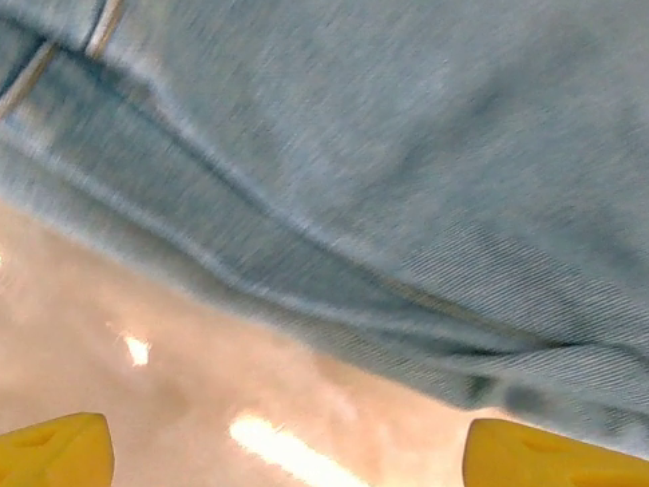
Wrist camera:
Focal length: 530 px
Q1. So how far is the spot at pixel [19, 71] from the spot at pixel [205, 83]? In centimetres, please.
A1. 4.1 centimeters.

Q2. Find out if the spot at pixel [266, 335] is farther than 8.6 centimeters from the camera
Answer yes or no.
A2. Yes.

Q3. Any idea how far the spot at pixel [146, 165] is from the spot at pixel [210, 305]? In centimetres, please.
A3. 4.5 centimeters.

Q4. Please give distance of the spot at pixel [545, 335] from the spot at pixel [313, 31]. In centimetres, please.
A4. 11.2 centimeters.

Q5. The spot at pixel [19, 71] is how far from the camera? In centimetres, please.
A5. 10.7 centimeters.

Q6. Find the distance between the spot at pixel [545, 335] and the camera. In centimetres, please.
A6. 16.5 centimeters.

